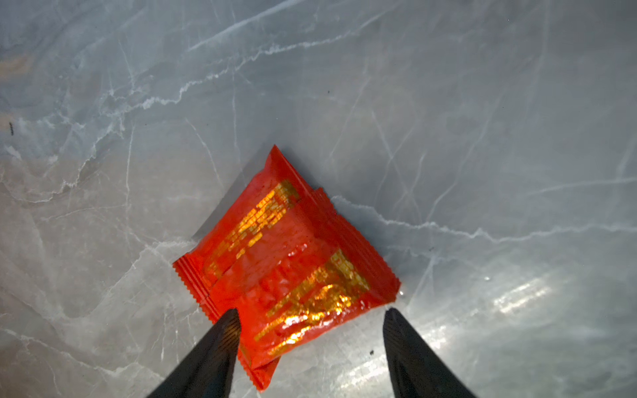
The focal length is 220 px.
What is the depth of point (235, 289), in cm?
11.2
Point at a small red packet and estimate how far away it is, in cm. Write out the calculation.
Location: (284, 263)
Opposite edges: (236, 202), (325, 331)
Span in pixels = √((325 - 236)² + (331 - 202)²) = 157 px
Physical span ≈ 7.1 cm
Distance = focal length × physical span / span in pixels = 220 × 7.1 / 157 = 9.9 cm
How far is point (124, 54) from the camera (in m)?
0.142
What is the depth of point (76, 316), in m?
0.206
